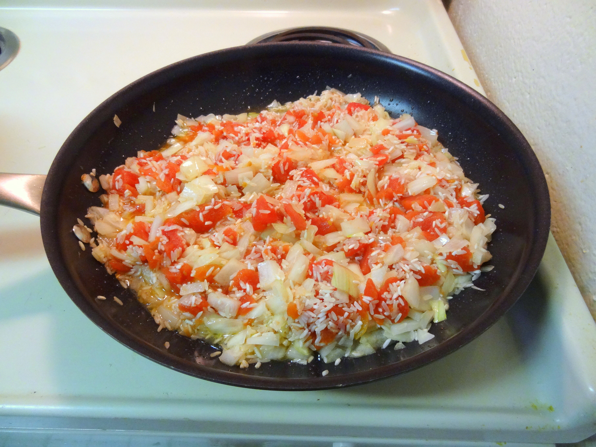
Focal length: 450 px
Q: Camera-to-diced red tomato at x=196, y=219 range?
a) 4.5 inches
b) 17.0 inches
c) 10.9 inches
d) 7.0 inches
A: c)
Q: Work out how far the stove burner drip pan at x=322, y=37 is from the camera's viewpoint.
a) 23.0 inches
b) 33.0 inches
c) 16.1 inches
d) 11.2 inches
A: c)
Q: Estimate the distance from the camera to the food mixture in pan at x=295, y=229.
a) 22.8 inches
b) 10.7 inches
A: b)
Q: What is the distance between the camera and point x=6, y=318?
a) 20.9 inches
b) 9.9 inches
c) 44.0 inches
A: b)
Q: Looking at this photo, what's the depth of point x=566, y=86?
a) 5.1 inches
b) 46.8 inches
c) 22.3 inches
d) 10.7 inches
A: d)
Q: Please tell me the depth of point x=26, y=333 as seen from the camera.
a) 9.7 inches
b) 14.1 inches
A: a)
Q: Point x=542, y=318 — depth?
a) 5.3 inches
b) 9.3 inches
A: b)
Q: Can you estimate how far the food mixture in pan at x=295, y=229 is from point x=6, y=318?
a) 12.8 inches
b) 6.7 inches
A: b)
